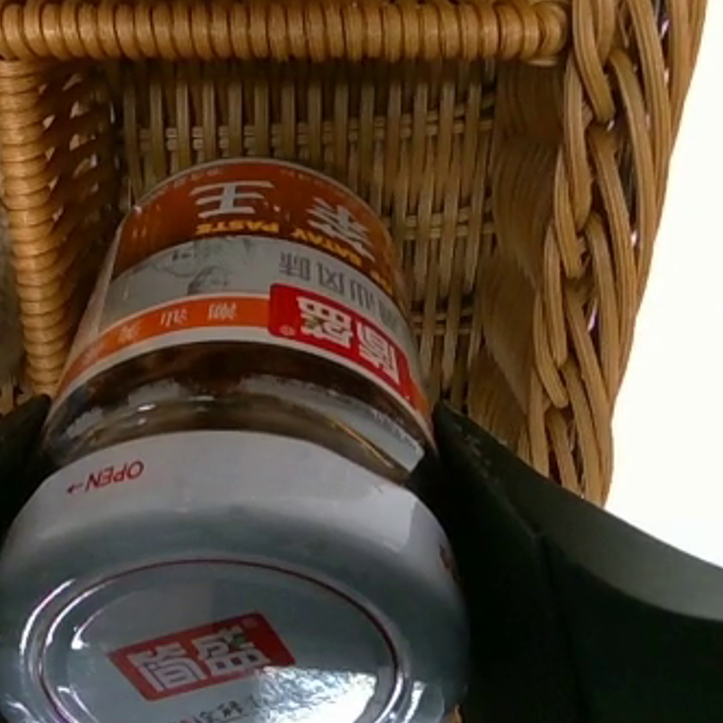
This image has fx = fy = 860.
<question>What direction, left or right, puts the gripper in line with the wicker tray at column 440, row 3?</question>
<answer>Right!</answer>
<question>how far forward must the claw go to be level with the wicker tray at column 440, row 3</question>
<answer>Approx. 3.6 cm.</answer>
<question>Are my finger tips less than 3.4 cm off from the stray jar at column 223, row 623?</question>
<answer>no</answer>
